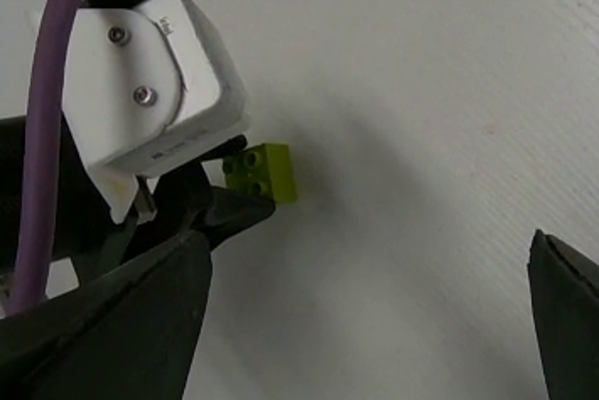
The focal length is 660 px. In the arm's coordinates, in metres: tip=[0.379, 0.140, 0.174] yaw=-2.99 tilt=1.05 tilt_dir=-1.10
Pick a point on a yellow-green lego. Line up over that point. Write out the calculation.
Yellow-green lego: at (255, 172)
Where the gripper would land: (553, 241)
Error right in the picture ≈ -0.153 m
Error up in the picture ≈ 0.032 m
Picture right, in the arm's axes = (cos(yaw), sin(yaw)) = (cos(-2.99), sin(-2.99)) = (-0.989, -0.151)
Picture up, in the arm's axes = (-sin(yaw), cos(yaw)) = (0.151, -0.989)
Move = error right × picture right + error up × picture up = -0.153 × (-0.989, -0.151) + 0.032 × (0.151, -0.989) = (0.156, -0.009) m
New position = tip + move = (0.379, 0.140) + (0.156, -0.009) = (0.535, 0.131) m
Length of the move = √(0.156² + (-0.009)²) = 0.156 m
Lined up before moving (within 0.02 m)? 0.156 ≥ 0.02, so no
